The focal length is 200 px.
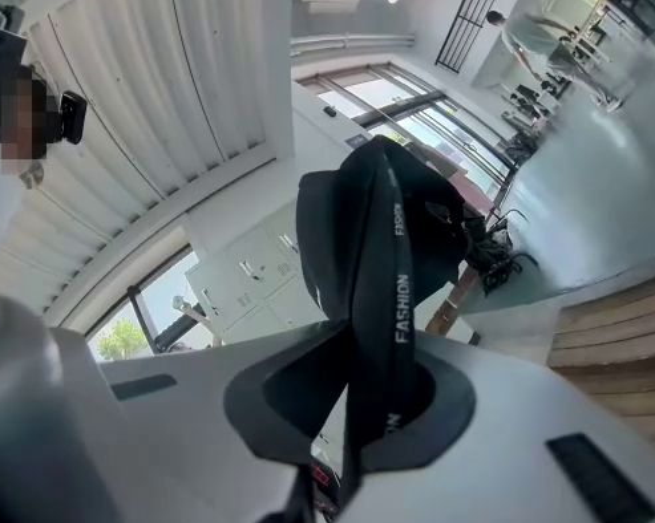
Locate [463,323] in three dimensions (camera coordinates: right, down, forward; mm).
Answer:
(1150, 582, 1509)

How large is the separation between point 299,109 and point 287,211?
80.79 inches

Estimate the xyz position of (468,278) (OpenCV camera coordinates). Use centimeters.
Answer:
(140.7, 21.4, 174.9)

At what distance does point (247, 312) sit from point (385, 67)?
660.4cm

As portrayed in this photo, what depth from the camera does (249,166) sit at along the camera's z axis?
1.931 metres

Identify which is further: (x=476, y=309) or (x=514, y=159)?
(x=514, y=159)

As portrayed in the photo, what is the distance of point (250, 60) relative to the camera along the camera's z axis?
110.3 centimetres

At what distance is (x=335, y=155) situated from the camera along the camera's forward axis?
212.2 cm

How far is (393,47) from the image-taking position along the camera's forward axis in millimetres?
3593

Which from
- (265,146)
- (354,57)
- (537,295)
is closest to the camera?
(537,295)

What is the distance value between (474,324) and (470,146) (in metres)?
3.471

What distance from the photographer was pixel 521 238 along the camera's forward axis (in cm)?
142.0

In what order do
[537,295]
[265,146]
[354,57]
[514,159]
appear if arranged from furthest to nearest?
1. [354,57]
2. [514,159]
3. [265,146]
4. [537,295]

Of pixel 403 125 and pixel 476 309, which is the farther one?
pixel 403 125

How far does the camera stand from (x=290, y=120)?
166.3 cm

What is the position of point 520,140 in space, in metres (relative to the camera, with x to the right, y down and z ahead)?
(3.979, -2.409, 2.528)

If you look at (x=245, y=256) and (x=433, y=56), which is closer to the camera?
(x=245, y=256)

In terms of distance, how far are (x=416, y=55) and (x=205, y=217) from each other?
7.312 meters

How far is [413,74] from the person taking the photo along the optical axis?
12.015 ft

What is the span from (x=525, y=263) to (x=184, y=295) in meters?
3.106

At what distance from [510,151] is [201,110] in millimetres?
5286

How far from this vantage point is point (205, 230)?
176.4 centimetres

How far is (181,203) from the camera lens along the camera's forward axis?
172.4 centimetres
